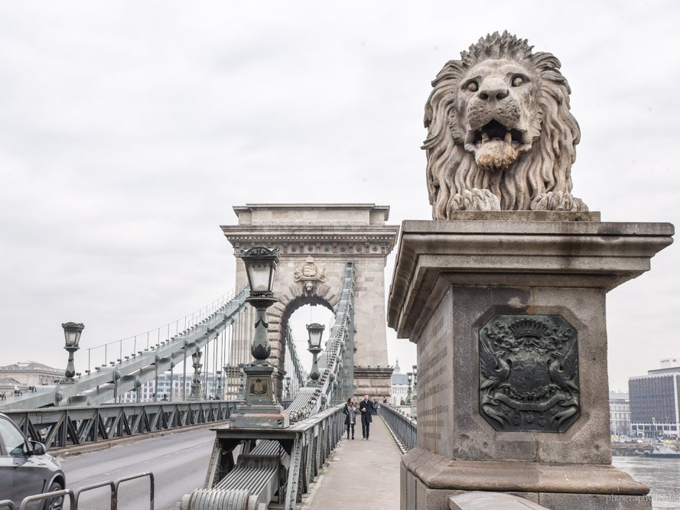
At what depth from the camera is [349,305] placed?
4440 cm

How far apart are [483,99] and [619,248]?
3.83ft

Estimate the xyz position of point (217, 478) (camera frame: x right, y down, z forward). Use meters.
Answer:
(-1.51, 2.77, 9.37)

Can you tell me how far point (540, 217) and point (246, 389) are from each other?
7223 mm

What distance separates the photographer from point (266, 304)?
418 inches

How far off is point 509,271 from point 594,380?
0.64 m

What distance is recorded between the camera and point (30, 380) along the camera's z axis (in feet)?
240

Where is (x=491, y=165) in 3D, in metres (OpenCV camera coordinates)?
(0.84, -0.49, 4.15)

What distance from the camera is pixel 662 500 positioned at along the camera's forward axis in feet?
54.0

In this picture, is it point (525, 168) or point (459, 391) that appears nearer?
point (459, 391)

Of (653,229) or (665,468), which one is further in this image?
(665,468)

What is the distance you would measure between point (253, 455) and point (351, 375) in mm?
31328

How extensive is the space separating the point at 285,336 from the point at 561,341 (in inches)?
1981

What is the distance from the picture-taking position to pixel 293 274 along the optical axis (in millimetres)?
51365

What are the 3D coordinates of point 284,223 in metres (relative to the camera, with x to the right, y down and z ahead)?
(-3.84, -2.15, 51.97)

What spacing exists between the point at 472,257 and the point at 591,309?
2.06 feet

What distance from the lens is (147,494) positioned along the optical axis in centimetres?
1233

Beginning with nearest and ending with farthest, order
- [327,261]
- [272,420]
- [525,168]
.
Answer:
[525,168], [272,420], [327,261]

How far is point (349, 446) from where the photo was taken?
2181 cm

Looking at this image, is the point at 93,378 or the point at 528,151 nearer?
the point at 528,151

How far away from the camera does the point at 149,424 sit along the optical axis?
87.9 feet

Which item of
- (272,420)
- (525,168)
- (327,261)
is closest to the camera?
(525,168)

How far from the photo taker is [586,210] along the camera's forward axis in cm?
366
